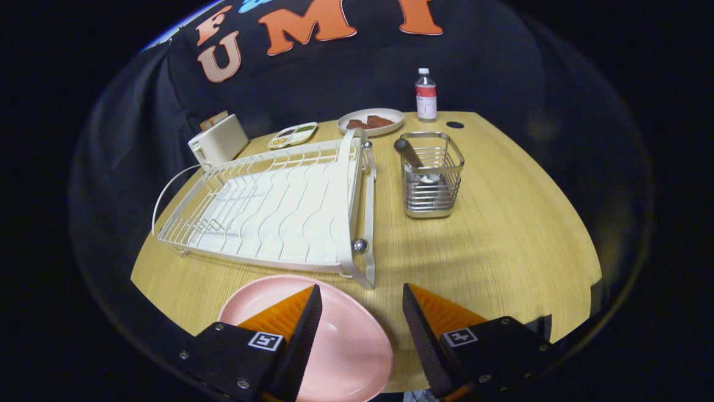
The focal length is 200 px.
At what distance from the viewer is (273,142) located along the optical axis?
21.95 inches

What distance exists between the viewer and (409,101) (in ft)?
1.957

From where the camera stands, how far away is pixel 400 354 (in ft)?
0.436

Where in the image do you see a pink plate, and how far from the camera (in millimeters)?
[346,347], 141 millimeters

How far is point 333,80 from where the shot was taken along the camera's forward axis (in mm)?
567

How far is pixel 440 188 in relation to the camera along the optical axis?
0.226 meters

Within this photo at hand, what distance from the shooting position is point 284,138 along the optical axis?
1.842 feet

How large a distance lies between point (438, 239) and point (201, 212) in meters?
0.465

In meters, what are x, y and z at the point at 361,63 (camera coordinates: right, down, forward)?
(0.014, -0.522, 0.506)

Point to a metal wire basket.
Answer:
[430, 185]

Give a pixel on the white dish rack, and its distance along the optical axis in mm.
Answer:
(279, 212), 308 mm

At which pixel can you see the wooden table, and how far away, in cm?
(511, 248), 18.7 cm

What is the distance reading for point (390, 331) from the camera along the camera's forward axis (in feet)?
0.510

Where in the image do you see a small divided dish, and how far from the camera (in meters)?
[292, 134], 0.565 meters

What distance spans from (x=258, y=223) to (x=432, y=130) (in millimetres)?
463

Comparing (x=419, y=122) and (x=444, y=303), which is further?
(x=419, y=122)

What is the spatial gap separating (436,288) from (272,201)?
11.72 inches

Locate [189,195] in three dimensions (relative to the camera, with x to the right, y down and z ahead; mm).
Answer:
(-349, -17, 307)

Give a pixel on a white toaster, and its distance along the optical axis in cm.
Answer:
(218, 142), 48.0 cm

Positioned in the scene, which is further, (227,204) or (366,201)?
(227,204)

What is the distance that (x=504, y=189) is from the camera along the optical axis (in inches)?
10.25

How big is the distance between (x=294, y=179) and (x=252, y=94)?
588 mm

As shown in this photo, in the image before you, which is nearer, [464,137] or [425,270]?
[425,270]
